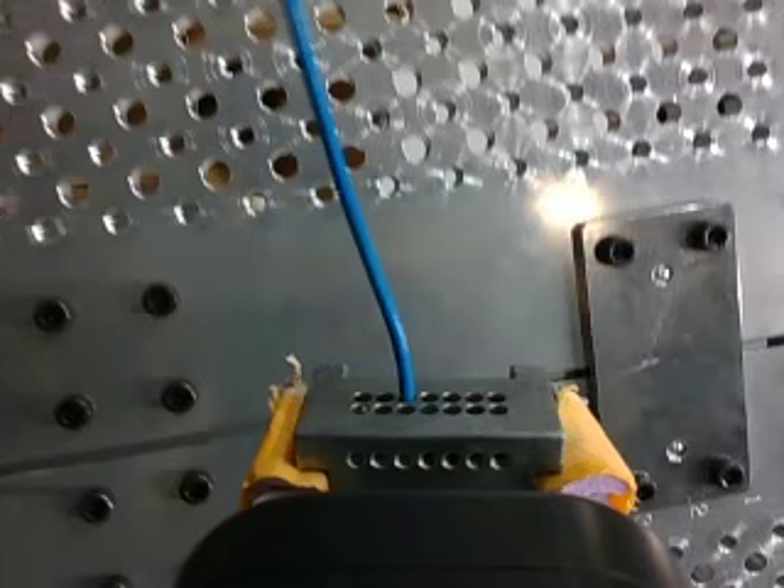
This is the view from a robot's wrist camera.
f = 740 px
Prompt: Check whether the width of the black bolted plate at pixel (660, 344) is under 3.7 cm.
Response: No

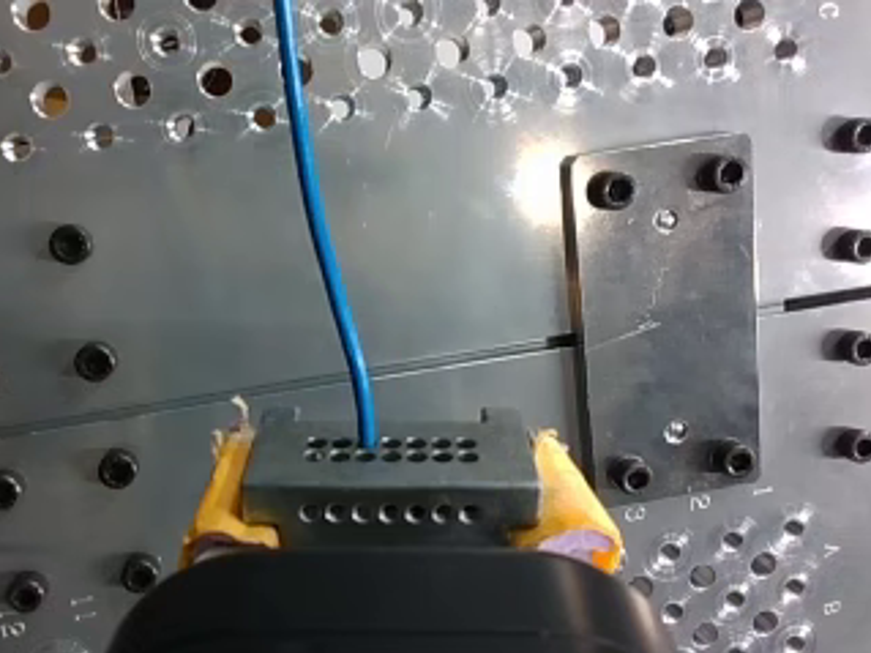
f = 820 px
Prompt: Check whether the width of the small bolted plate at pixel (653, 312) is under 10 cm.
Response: Yes

